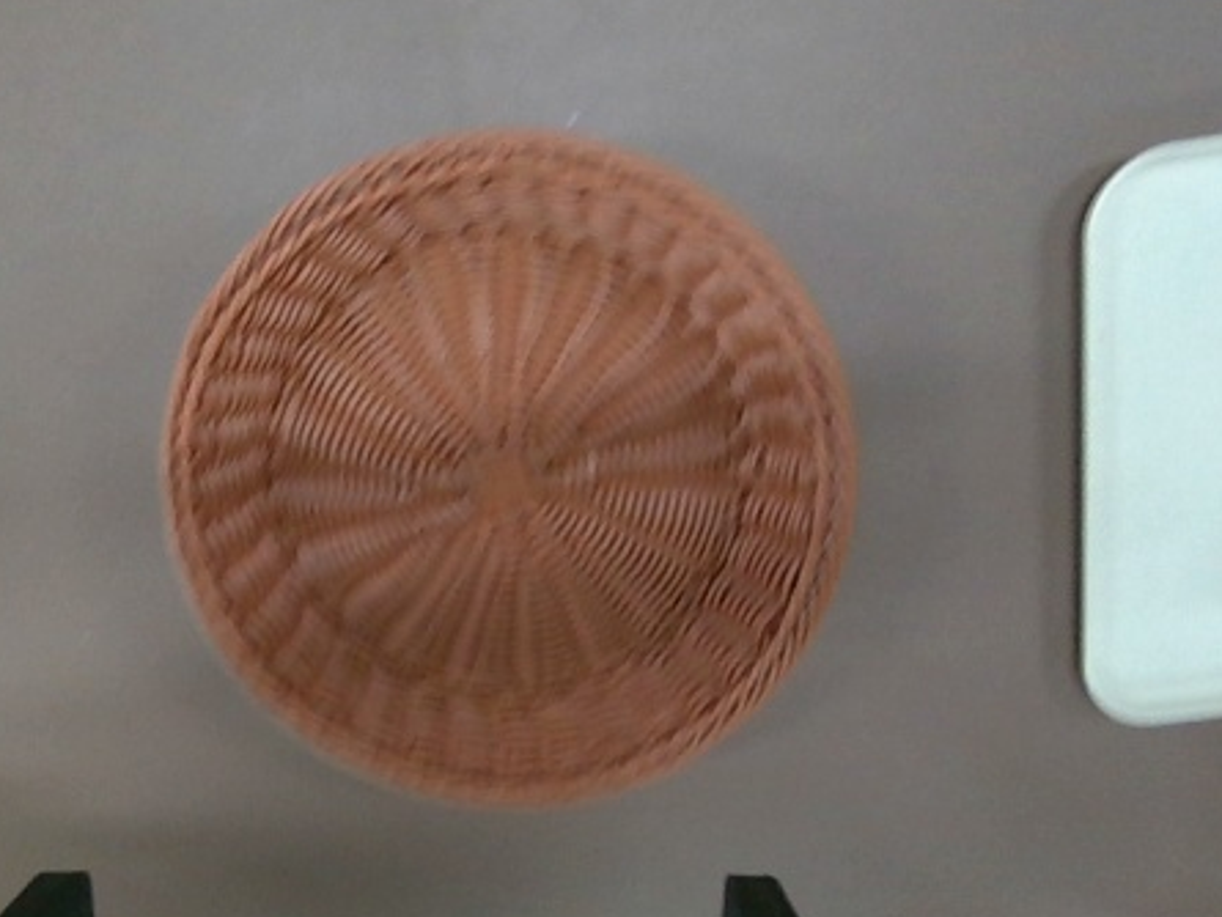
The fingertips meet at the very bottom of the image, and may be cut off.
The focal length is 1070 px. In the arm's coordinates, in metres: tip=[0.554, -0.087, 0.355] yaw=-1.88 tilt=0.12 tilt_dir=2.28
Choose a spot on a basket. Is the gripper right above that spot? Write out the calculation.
Basket: pixel (506, 465)
Spot straight below the gripper: (510, 469)
Error right in the picture ≈ -0.002 m
Error up in the picture ≈ 0.003 m
Picture right, in the arm's axes = (cos(yaw), sin(yaw)) = (cos(-1.88), sin(-1.88)) = (-0.304, -0.953)
Picture up, in the arm's axes = (-sin(yaw), cos(yaw)) = (0.953, -0.304)
Move = error right * picture right + error up * picture up = -0.002 * (-0.304, -0.953) + 0.003 * (0.953, -0.304) = (0.003, 0.001) m
New position = tip + move = (0.554, -0.087) + (0.003, 0.001) = (0.557, -0.086) m
Distance to move = sqrt(0.003^2 + 0.001^2) = 0.003 m
Lined up (within 0.02 m)? 0.003 < 0.02, so yes
